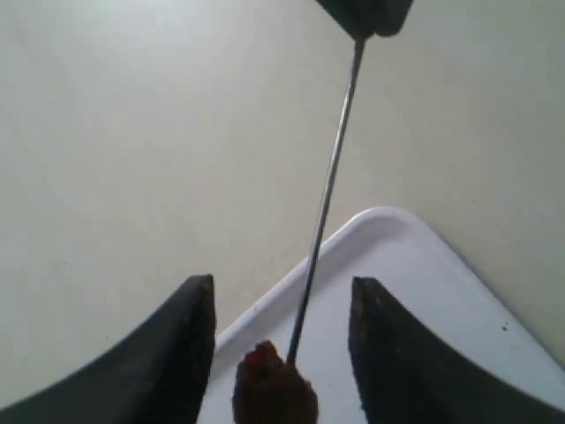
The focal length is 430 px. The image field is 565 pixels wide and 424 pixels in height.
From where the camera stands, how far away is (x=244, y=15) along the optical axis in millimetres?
323

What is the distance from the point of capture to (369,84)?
279 mm

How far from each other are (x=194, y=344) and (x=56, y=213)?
1.054 ft

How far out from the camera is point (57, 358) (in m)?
0.352

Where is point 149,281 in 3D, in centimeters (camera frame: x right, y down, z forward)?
(-9.8, 6.7, 32.7)

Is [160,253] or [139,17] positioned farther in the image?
[139,17]

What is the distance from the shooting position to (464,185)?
250 millimetres

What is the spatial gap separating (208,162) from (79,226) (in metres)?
0.130

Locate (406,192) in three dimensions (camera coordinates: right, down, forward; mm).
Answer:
(76, 0, 262)

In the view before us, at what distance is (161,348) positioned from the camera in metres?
0.080

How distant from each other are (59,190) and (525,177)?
0.350m

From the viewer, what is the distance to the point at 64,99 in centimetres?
38.7

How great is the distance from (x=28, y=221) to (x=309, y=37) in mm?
287

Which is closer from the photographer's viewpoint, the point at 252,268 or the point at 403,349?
the point at 403,349

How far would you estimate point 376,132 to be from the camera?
274 mm

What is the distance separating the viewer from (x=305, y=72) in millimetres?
298

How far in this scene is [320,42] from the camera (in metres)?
0.297

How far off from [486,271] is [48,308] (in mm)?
333

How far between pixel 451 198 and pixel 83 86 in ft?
1.028

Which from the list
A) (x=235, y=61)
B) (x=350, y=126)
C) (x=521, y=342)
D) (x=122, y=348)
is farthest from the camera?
(x=235, y=61)

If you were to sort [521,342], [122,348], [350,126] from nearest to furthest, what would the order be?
[122,348] < [521,342] < [350,126]

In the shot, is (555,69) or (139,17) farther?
(139,17)

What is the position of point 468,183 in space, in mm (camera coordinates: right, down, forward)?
(107, -5, 249)
